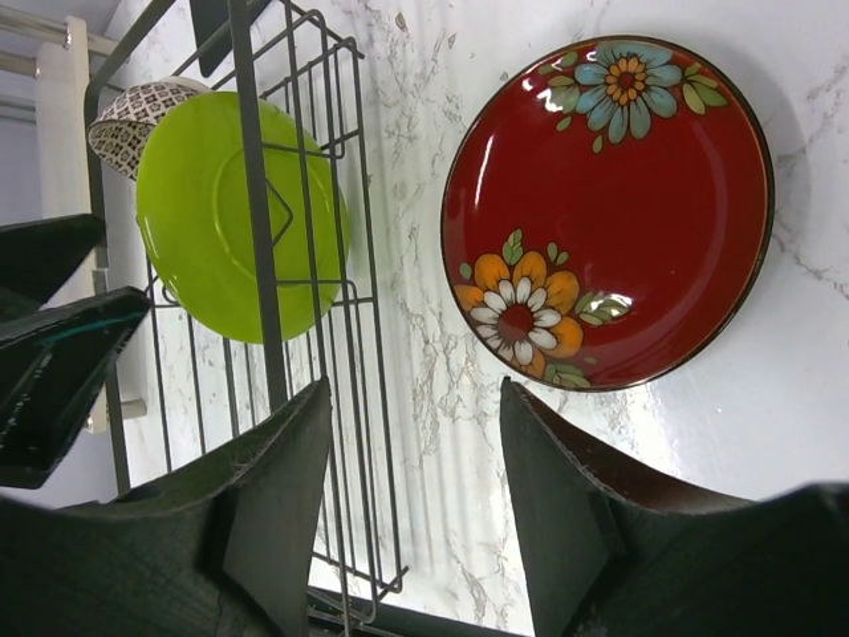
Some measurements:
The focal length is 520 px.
Input: Figure out the distance from the fingertips to the red plate near (x=608, y=199).
Output: 14.8cm
Input: Tell the distance of the fingers tips to the lime-green plate near (x=193, y=206).
Output: 18.6cm
